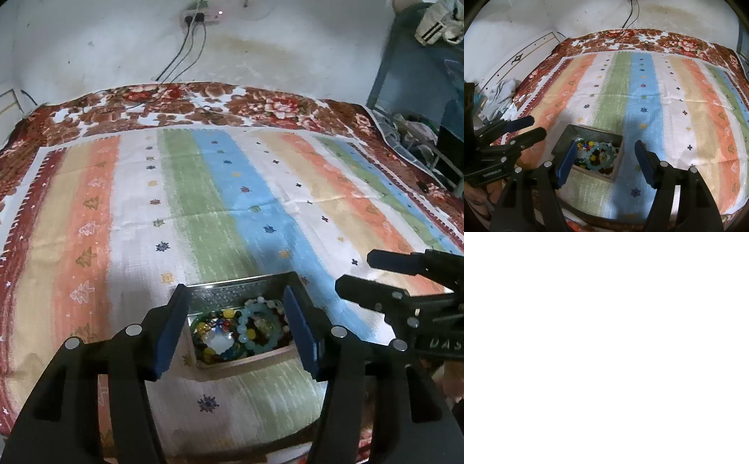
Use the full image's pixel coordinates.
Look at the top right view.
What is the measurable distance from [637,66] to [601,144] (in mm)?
410

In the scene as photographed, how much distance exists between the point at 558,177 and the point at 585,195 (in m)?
0.190

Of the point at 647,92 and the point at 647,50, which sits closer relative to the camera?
the point at 647,92

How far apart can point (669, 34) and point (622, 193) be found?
1.063 metres

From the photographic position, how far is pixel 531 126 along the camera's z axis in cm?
35.9

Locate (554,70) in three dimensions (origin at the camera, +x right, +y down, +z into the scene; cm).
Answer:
(-35.2, -30.3, 64.2)

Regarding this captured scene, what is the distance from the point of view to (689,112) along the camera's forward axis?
11.15 inches

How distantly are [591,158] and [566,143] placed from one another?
73 mm

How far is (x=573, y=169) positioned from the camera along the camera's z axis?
0.804ft

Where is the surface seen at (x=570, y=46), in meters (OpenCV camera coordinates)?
(-0.344, -0.661, 0.853)

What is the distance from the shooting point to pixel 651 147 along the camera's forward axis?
0.820ft

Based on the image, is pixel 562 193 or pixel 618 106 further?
pixel 618 106

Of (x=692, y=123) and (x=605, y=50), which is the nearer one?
(x=692, y=123)

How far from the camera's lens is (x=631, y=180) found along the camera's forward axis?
0.207 m

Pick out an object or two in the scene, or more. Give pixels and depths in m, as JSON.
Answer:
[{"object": "box", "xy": [564, 137], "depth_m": 0.254}]

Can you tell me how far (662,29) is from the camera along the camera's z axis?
66.0cm

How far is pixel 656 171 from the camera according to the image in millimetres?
69

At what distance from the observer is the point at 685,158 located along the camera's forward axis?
209mm
